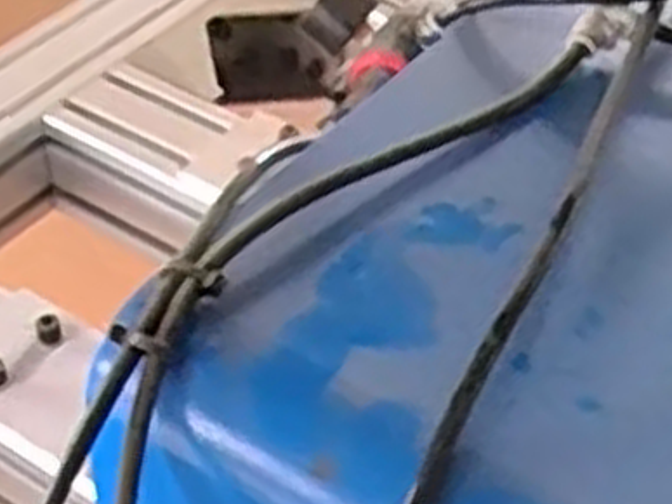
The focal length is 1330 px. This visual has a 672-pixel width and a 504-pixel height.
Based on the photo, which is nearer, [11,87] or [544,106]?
[544,106]

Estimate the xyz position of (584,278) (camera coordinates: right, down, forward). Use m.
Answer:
(0.092, 0.010, 0.499)

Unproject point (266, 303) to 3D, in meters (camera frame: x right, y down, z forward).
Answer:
(-0.025, 0.018, 0.477)

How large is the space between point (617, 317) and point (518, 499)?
3.85 inches

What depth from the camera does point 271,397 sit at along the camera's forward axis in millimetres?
453

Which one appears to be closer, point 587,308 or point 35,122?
point 587,308

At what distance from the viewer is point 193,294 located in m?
0.467

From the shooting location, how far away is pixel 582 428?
443mm

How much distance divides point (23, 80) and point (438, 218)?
1.402 feet

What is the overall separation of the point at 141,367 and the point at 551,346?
14.4cm

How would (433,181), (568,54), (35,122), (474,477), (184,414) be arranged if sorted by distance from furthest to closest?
(35,122), (568,54), (433,181), (184,414), (474,477)

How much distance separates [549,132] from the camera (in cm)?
56.1

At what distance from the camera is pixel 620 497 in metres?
0.418

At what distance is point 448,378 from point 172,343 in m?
0.096

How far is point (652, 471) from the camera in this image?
16.82 inches

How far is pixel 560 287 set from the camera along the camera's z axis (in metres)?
0.493

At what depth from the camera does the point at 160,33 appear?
892mm

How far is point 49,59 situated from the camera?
2.852 feet

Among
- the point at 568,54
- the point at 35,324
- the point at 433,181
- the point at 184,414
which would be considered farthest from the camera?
the point at 35,324

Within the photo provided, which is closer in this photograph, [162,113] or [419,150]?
[419,150]

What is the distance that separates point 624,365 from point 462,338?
2.26 inches

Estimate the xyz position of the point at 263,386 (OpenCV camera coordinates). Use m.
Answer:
(-0.025, 0.046, 0.455)

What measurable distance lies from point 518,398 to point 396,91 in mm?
175
